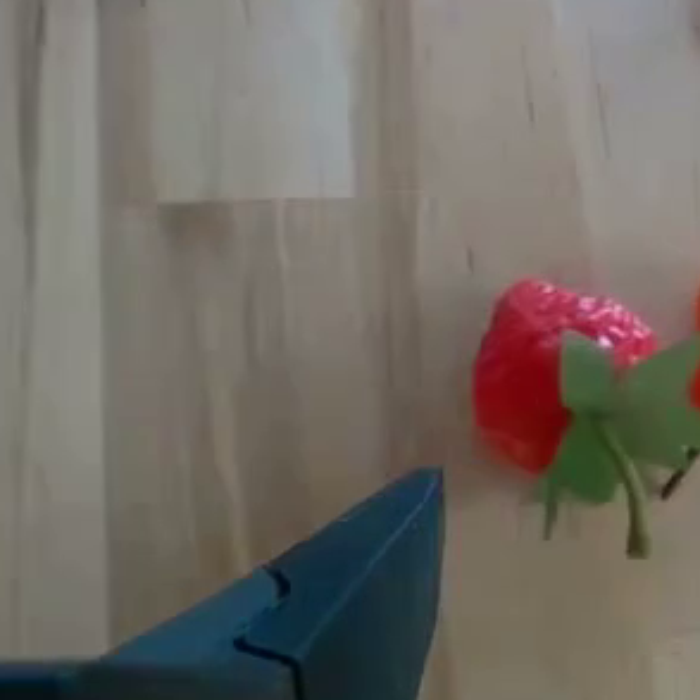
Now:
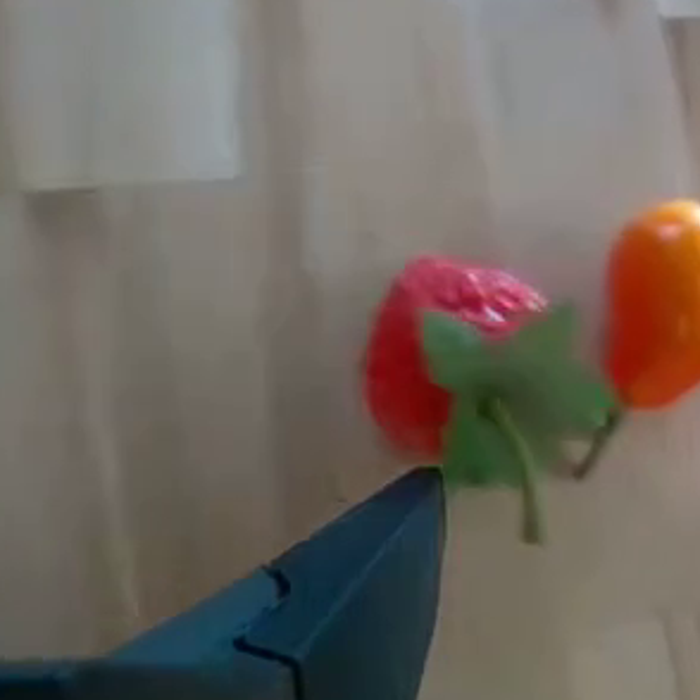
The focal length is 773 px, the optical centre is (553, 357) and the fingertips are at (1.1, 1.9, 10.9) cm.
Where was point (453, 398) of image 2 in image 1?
[569, 420]
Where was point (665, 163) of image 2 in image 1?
out of view
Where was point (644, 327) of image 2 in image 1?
out of view
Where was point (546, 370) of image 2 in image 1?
[655, 397]
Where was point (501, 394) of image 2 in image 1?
[607, 417]
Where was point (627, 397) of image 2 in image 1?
out of view
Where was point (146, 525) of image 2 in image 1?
[262, 524]
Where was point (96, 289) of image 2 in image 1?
[222, 299]
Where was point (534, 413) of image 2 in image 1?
[640, 436]
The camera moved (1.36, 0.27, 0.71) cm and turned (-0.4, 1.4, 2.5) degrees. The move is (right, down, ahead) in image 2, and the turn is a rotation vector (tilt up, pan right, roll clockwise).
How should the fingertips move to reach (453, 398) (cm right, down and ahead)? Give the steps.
Same point in image 1: (569, 420)
Lens distortion: small
Corrected for the turn = (569, 420) rotated by (0.4, -1.4, -2.5) degrees = (553, 414)
Disparity in x = 553 - 453 = 100 px
Pixels from centre = 553 - 553 = 0 px
Depth = (focal length * move right - pixels from centre * move ahead) / disparity = (773 * 1.36 - 0 * 0.71) / 100 = (1051.28 - 0) / 100 = 1051.28 / 100 = 10.5 cm
Right of the camera = (x - centre x) * depth / focal length = (453 - 553) * 10.5 / 773 = -1.4 cm
Down from the camera = (y - centre y) * depth / focal length = (398 - 357) * 10.5 / 773 = 0.6 cm
From the fingertips = (right, down, depth) - fingertips = (-1.4, 0.6, 10.5) - (1.1, 1.9, 10.9) = (-2.5, -1.3, -0.4) cm
Is that point where the fingertips would close? maybe
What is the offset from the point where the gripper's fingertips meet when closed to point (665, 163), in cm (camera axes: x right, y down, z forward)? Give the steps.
Same point in image 1: out of view, so can't triangulate
Depth: about 15.8 cm
Right of the camera = (x - centre x) * depth / focal length = (665 - 553) * 15.8 / 773 = 2.3 cm
Down from the camera = (y - centre y) * depth / focal length = (163 - 357) * 15.8 / 773 = -4.0 cm
From the fingertips = (right, down, depth) - fingertips = (2.3, -4.0, 15.8) - (1.1, 1.9, 10.9) = (1.2, -5.9, 4.9) cm
Is that point where the fingertips would close? no
